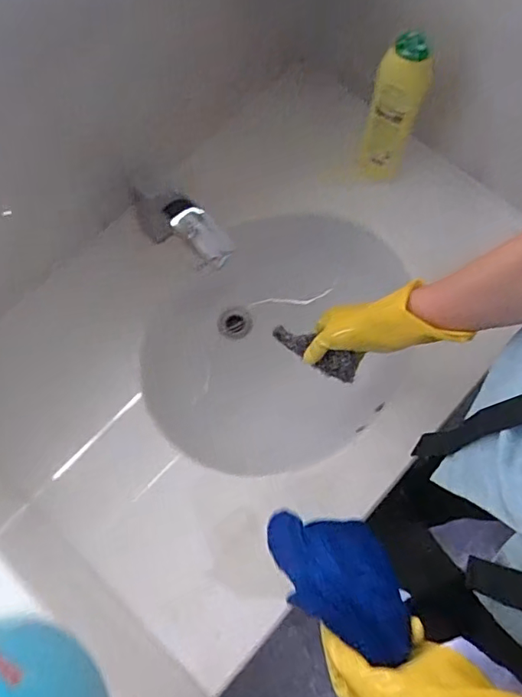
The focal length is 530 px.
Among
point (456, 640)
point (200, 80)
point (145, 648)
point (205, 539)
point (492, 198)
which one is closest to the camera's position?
point (145, 648)

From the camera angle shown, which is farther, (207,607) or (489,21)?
(489,21)

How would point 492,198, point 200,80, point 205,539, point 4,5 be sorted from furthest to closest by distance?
point 492,198 > point 200,80 > point 205,539 > point 4,5

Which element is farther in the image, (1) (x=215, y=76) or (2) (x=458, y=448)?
(1) (x=215, y=76)

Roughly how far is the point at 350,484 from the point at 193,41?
0.667 m

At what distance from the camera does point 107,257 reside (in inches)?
32.93

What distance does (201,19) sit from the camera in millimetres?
743

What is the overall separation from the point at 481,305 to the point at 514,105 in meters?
0.475

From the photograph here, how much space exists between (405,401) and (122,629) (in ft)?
1.557

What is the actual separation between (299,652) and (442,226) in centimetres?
93.1

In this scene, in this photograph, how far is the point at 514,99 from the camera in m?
0.848

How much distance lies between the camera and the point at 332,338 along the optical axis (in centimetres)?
68.5

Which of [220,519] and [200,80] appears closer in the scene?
[220,519]

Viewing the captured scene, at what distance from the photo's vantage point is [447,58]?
784mm

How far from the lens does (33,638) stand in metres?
0.444

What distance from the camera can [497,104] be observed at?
0.848m

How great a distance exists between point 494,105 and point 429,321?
1.552 ft

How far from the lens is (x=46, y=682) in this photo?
0.403 meters

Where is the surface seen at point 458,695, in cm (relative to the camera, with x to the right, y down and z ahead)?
(14.9, 26.1, 40.2)

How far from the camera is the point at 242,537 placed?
709 millimetres

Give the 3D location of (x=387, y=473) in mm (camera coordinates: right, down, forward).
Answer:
(174, 172, 735)

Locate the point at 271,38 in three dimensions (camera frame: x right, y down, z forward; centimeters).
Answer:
(1.6, -49.3, 85.1)

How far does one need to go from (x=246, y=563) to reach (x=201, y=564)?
58 millimetres
